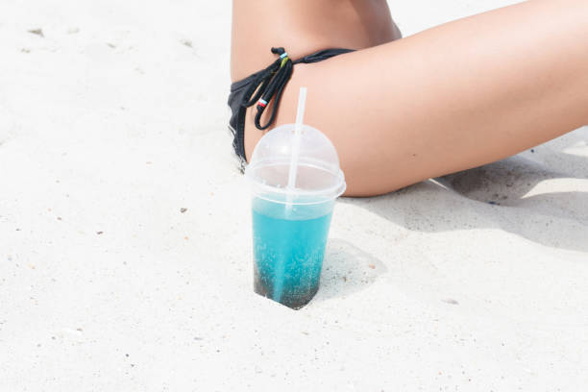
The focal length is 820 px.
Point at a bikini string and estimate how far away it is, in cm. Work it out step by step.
Location: (269, 87)
Edges: (256, 126), (284, 50)
Span in the image = √((284 - 256)² + (126 - 50)²) = 81 px
Real span ≈ 10.7 cm
Depth = focal length × real span / span in the image = 820 × 10.7 / 81 = 108.3 cm
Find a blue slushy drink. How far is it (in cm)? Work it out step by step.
Location: (291, 211)
Edges: (285, 304), (299, 129)
Span in the image = √((299 - 285)² + (304 - 129)²) = 176 px
Real span ≈ 18.9 cm
Depth = focal length × real span / span in the image = 820 × 18.9 / 176 = 88.1 cm
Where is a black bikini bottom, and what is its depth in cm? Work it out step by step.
Location: (265, 93)
Edges: (230, 129), (325, 49)
Span in the image = √((325 - 230)² + (129 - 49)²) = 124 px
Real span ≈ 16.6 cm
Depth = focal length × real span / span in the image = 820 × 16.6 / 124 = 109.8 cm
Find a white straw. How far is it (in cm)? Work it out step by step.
Location: (296, 145)
Edges: (288, 210), (304, 87)
Span in the image = √((304 - 288)² + (210 - 87)²) = 124 px
Real span ≈ 12.7 cm
Depth = focal length × real span / span in the image = 820 × 12.7 / 124 = 84.0 cm
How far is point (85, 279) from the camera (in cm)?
88.7
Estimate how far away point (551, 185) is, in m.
1.228
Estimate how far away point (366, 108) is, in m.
1.019
